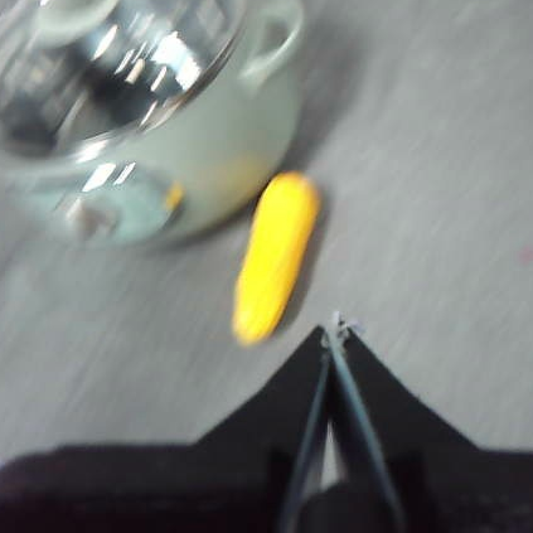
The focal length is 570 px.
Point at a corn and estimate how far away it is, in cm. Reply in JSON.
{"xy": [286, 211], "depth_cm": 42.5}
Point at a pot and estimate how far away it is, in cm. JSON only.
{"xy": [132, 97], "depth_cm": 50.2}
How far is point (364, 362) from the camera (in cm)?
10.8
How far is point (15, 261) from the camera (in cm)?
51.5
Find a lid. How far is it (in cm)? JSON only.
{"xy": [116, 34], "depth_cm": 47.8}
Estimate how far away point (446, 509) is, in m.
0.053
